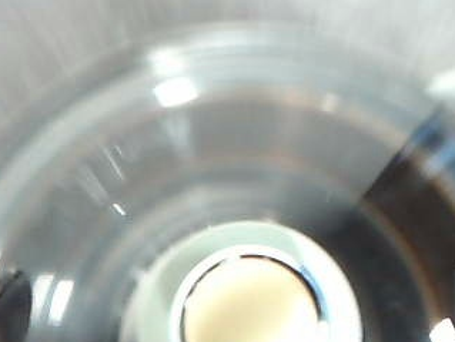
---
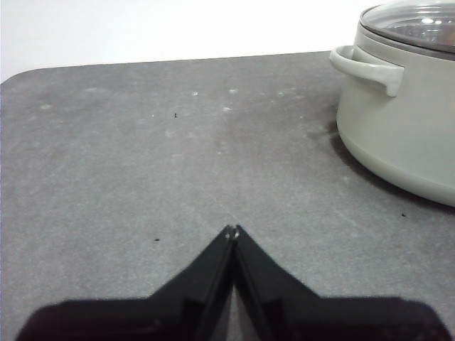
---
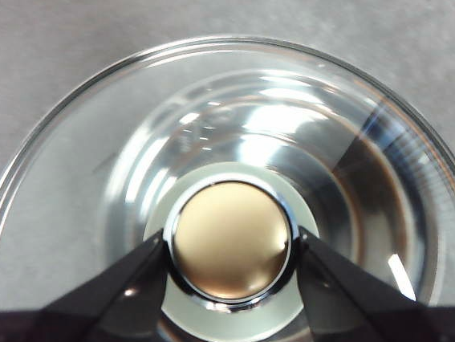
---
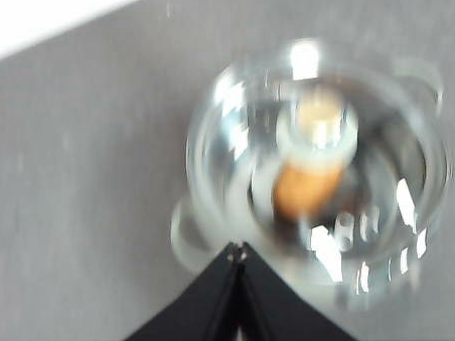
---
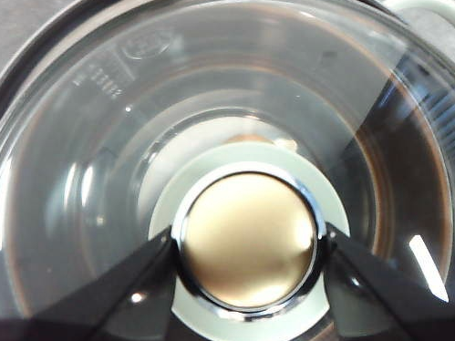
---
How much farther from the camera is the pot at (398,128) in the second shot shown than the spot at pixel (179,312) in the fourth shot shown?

18.1 cm.

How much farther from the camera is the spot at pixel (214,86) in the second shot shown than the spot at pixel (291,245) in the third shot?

44.3 cm.

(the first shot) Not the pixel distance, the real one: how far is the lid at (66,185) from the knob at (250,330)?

11.6 cm.

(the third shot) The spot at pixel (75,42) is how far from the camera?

43.5 cm.

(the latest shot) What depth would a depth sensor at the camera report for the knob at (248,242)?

12.8 cm.

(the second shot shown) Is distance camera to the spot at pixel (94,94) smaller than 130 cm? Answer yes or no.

Yes.

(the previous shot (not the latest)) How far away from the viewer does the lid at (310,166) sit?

38.1 cm.

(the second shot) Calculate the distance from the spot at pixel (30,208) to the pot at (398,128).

34.1 cm.

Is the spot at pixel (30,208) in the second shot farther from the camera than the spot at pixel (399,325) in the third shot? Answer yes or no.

Yes.

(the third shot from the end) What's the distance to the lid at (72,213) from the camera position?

38.9 cm.

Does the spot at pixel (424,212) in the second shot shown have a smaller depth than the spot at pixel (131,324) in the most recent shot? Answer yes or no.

No.

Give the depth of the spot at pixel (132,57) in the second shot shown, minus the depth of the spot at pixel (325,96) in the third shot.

50.0 cm.

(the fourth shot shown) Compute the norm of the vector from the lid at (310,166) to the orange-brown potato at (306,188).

6.0 cm.

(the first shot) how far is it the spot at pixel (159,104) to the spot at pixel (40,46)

19.8 cm.

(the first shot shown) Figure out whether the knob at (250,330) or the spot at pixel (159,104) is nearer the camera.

The knob at (250,330).

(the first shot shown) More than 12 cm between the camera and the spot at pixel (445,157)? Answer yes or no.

Yes.

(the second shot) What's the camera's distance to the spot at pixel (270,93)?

52.9 cm.

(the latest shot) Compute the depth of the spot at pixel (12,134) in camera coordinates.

15.7 cm.

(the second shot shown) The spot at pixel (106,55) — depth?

68.9 cm.

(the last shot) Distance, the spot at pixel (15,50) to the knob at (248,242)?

29.5 cm.

